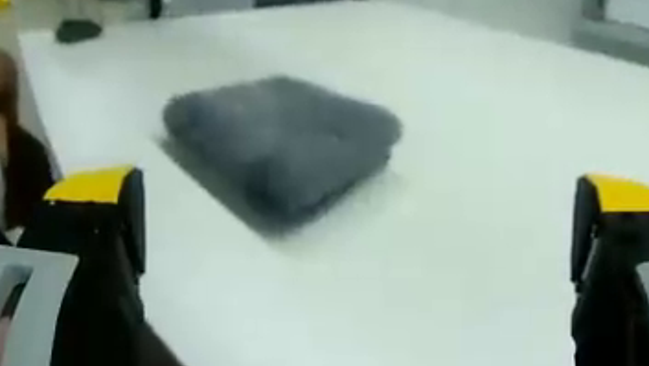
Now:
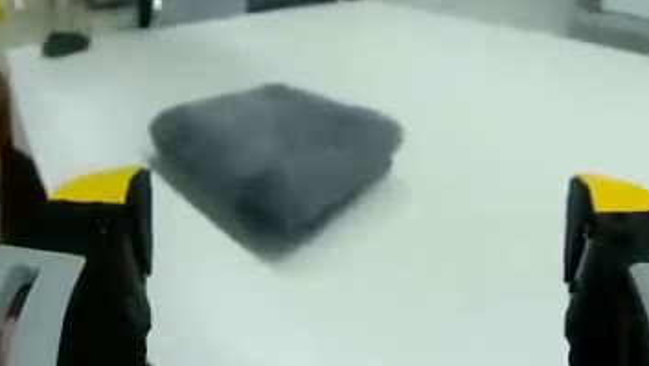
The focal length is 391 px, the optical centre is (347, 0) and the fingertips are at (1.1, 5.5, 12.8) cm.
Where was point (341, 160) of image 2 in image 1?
[341, 150]
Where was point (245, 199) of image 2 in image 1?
[252, 183]
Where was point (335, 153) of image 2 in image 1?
[336, 143]
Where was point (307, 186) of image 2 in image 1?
[309, 173]
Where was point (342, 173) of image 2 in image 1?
[343, 163]
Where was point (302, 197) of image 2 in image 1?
[303, 183]
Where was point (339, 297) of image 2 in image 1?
[335, 277]
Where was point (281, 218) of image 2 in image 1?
[283, 202]
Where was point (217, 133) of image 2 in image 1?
[225, 120]
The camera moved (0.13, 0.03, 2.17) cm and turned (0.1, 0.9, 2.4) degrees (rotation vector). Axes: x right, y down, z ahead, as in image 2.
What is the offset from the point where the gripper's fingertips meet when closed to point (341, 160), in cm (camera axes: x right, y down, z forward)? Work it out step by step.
Match in image 1: (341, 150)
Lens distortion: small
With the camera's turn undone = (341, 150) rotated by (-0.1, -0.9, -2.4) degrees = (341, 151)
Parallax in y = 151 - 160 = -9 px, too small to triangulate
Depth: about 31.3 cm
Right of the camera: about -0.5 cm
Down from the camera: about 13.7 cm
Offset = (right, down, depth) - fingertips = (-0.5, 13.7, 31.3) - (1.1, 5.5, 12.8) = (-1.6, 8.2, 18.5) cm
Would the fingertips close on that exact spot? no
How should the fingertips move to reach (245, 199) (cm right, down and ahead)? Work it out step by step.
Match in image 1: (252, 183)
Lens distortion: too large to triangulate
Depth: about 25.7 cm
Right of the camera: about -7.6 cm
Down from the camera: about 14.8 cm
Offset = (right, down, depth) - fingertips = (-7.6, 14.8, 25.7) - (1.1, 5.5, 12.8) = (-8.7, 9.3, 12.9) cm
Would the fingertips close on that exact spot? no
